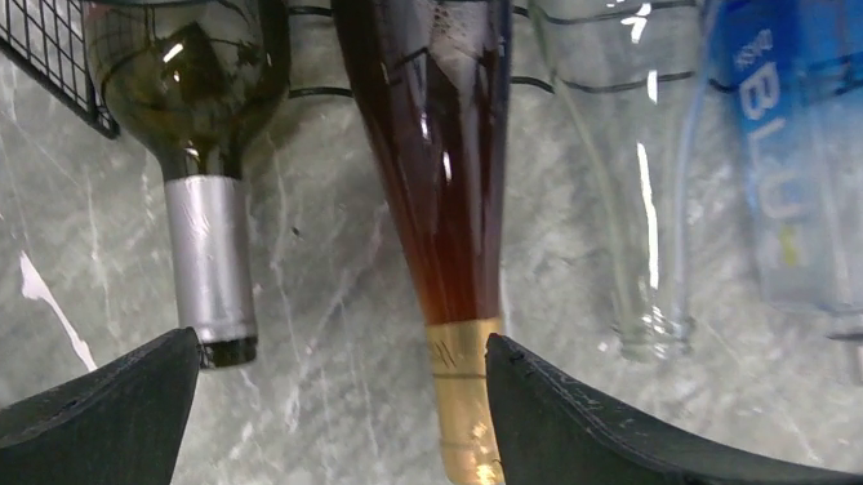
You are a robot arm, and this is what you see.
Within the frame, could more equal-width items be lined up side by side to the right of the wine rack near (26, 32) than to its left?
yes
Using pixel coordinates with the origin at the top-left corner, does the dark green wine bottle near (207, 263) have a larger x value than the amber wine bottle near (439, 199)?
no
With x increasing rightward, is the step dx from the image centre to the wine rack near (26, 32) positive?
no
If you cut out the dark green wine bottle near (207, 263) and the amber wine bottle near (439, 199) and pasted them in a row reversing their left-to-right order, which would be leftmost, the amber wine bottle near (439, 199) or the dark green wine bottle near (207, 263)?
the amber wine bottle
